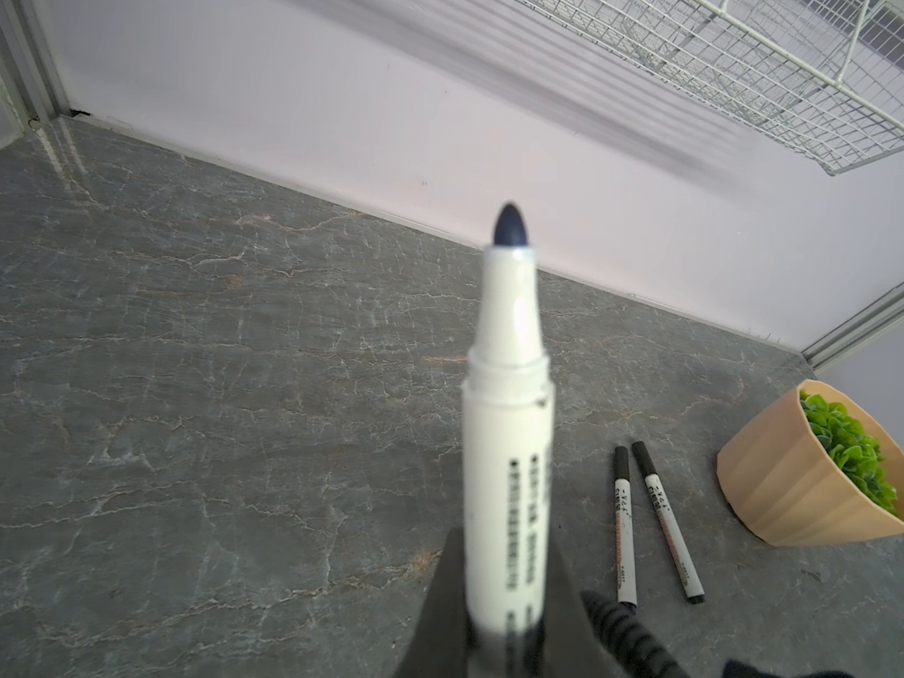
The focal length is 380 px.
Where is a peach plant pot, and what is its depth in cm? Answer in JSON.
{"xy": [788, 490], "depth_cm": 35.2}
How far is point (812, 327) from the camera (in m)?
0.708
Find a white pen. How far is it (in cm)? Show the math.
Location: (505, 387)
Edge pixels: (463, 439), (551, 439)
Size in the image = 551 - 463 = 88 px
Physical size ≈ 1.3 cm
Depth = focal length · physical size / size in the image = 380 · 1.3 / 88 = 5.6 cm
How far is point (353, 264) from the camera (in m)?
0.421
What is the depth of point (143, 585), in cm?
21.4
